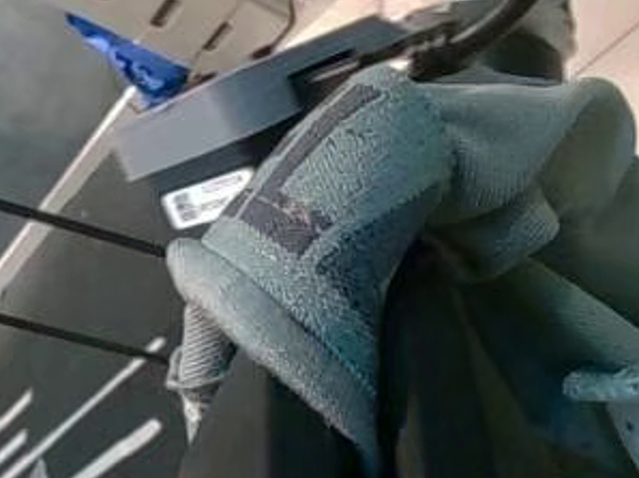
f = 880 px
point [320, 299] range from camera (inches): 2.9
d(point [393, 86], point [515, 281]) (inches): 1.6
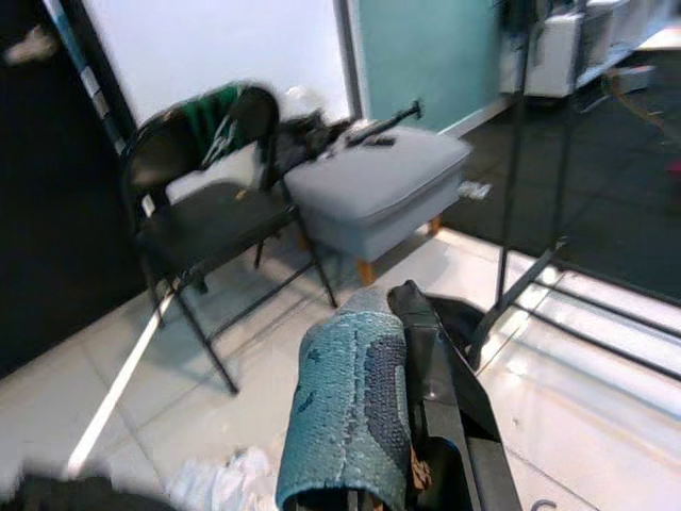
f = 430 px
point [368, 236] range from camera (inches): 46.6
d(point [241, 373], point [121, 109]) (inches): 31.6
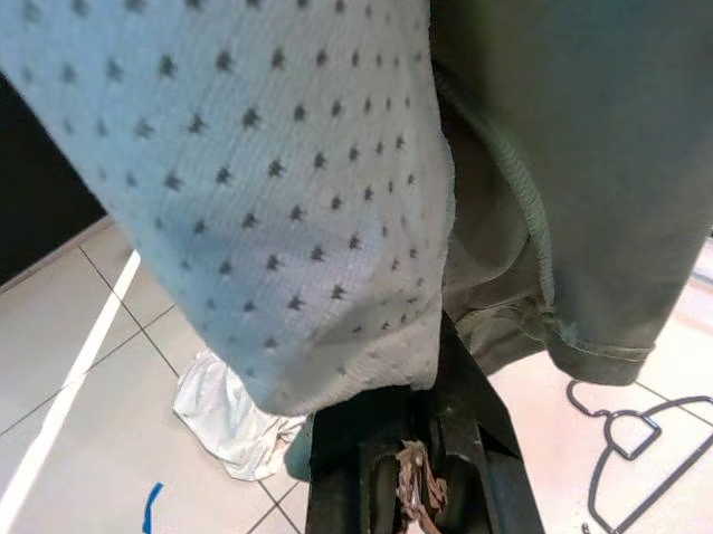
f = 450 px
point [164, 442] range from camera (inches): 34.3
d(point [164, 442], point [601, 516]) (inches): 29.5
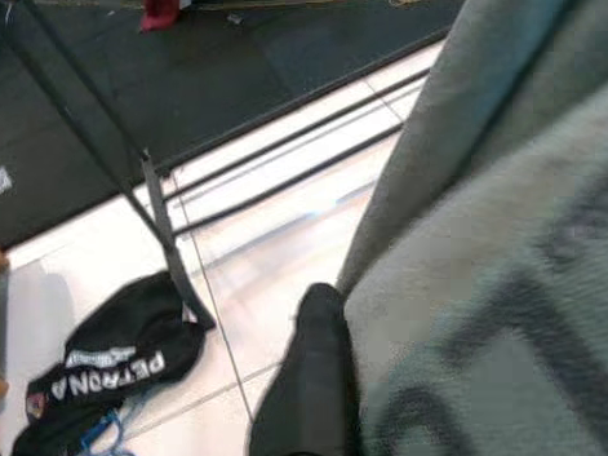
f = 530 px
point [142, 280] range from camera (inches): 40.2
d(point [203, 182], point [283, 94]) (inches): 13.8
